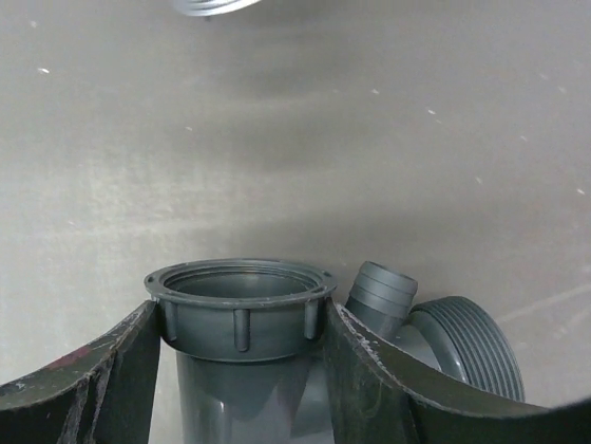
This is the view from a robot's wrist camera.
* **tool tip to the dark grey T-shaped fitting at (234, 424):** 4 cm.
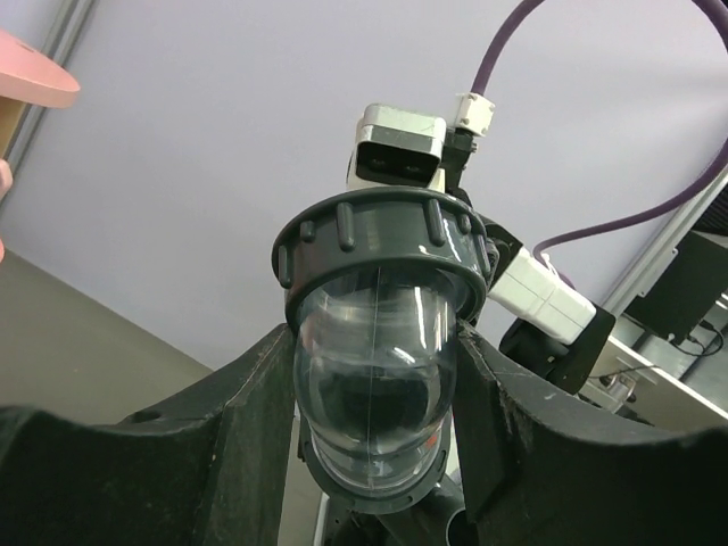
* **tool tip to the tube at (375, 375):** 4 cm.
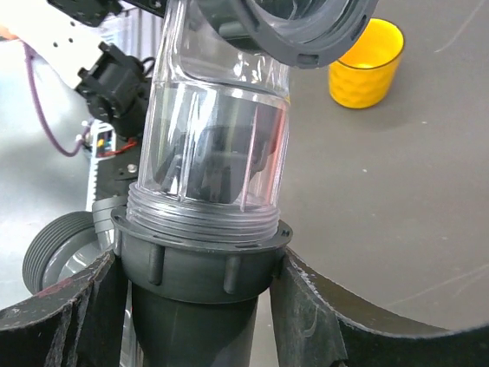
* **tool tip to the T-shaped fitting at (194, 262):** 4 cm.
